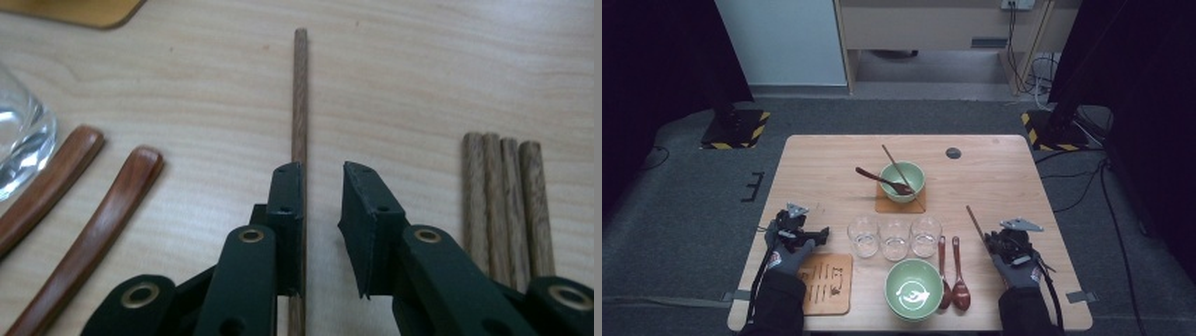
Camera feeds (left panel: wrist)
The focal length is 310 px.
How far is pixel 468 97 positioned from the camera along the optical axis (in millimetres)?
152

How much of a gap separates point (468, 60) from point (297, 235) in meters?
0.148

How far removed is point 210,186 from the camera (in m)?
0.136

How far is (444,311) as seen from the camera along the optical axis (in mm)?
51

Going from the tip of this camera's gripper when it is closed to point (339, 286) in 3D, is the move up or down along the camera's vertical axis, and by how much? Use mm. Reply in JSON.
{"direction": "down", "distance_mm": 36}

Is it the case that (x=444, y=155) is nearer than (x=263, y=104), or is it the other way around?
(x=444, y=155)

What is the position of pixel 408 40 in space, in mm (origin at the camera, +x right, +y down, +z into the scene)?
(65, -73, 173)

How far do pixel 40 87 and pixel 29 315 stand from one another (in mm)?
130

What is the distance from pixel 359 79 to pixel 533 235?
10.3 cm

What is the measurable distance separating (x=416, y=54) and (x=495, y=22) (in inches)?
2.19

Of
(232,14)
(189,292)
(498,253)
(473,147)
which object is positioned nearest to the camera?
(189,292)

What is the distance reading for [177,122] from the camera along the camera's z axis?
155 mm

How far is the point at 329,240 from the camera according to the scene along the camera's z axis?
0.398 feet

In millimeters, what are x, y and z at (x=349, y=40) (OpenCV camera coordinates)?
(31, -74, 176)

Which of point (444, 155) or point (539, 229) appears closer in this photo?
point (539, 229)

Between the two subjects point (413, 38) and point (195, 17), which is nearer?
point (413, 38)

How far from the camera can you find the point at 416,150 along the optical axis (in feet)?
0.454

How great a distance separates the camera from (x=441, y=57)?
166 millimetres

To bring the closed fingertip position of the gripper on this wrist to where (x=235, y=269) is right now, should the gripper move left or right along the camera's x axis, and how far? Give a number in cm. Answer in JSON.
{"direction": "left", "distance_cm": 2.1}

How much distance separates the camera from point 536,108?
0.146 meters

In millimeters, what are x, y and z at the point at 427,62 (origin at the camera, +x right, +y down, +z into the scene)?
(72, -58, 165)

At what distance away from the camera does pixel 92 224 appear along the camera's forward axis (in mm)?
125

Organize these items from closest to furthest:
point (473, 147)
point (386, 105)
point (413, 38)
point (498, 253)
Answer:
point (498, 253), point (473, 147), point (386, 105), point (413, 38)

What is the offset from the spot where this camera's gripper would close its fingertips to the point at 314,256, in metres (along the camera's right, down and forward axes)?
(-0.002, 0.026, 0.006)

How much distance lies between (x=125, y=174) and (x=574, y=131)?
205 millimetres

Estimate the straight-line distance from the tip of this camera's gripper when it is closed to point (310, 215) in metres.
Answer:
0.019

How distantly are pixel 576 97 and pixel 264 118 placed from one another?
15.4 cm
